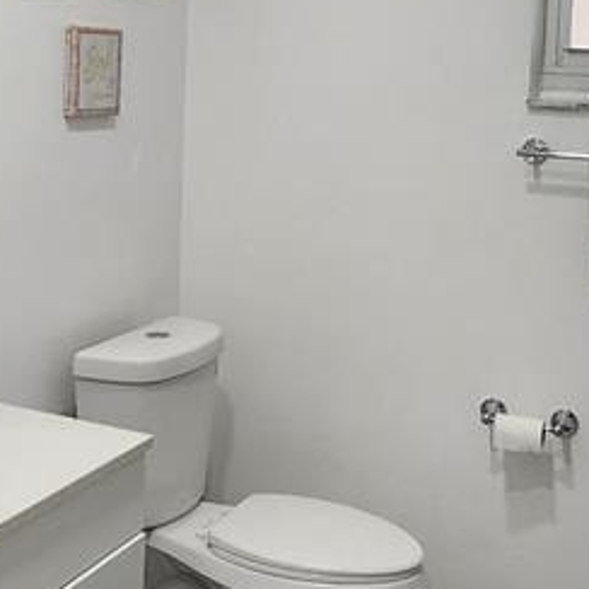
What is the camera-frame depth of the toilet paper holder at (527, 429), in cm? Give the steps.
Edge pixels: (478, 419), (579, 433)
Actual span parallel to the image plane ≈ 21.9 cm
Apparent span = sqrt((579 - 478)^2 + (433 - 419)^2) = 102 px
Focal length ≈ 1260 px
Distance = focal length * actual span / apparent span = 1260 * 21.9 / 102 = 270.5 cm
